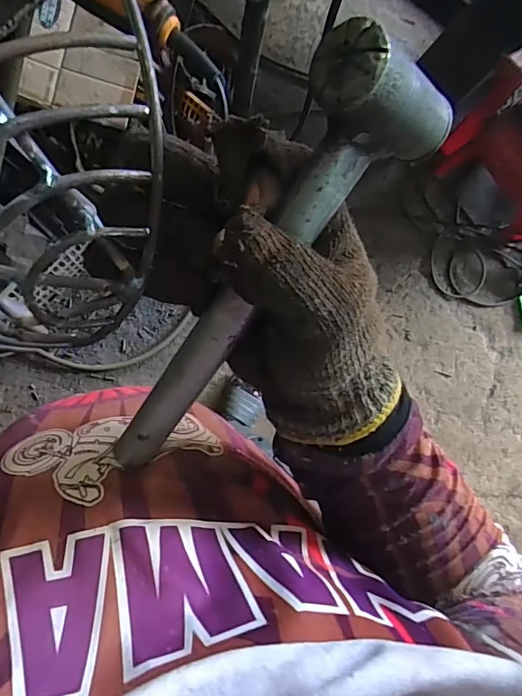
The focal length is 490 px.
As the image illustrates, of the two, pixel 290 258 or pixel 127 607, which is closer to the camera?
pixel 290 258

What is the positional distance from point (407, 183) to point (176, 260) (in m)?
1.297

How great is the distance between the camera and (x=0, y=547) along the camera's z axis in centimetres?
24.3

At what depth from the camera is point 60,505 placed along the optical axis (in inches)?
10.18

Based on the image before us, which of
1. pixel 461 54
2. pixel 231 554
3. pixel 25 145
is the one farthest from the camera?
pixel 461 54

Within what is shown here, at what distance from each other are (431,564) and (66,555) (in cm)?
20.0

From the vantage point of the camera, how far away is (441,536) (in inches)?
11.10

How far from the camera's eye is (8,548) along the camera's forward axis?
0.243 m

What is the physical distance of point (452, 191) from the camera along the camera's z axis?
4.465ft

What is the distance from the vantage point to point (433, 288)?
1.388 meters

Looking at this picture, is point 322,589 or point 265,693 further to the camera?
point 322,589

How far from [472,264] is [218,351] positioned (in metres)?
1.333

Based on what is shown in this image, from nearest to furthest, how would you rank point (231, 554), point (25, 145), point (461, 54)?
1. point (25, 145)
2. point (231, 554)
3. point (461, 54)

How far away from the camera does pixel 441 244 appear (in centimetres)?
137.9

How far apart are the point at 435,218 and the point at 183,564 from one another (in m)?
1.337

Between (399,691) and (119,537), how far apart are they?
15.0 cm

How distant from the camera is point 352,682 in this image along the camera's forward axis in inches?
5.76

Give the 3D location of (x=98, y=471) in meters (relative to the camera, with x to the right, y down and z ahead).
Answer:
(-0.091, 0.069, 0.273)

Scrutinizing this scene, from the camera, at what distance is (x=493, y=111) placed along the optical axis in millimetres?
1186

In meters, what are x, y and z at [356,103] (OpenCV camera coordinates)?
(0.032, -0.081, 0.161)

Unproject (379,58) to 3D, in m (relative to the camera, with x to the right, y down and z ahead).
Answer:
(0.038, -0.092, 0.154)

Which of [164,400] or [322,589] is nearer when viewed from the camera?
[322,589]

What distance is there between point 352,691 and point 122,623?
0.117 m
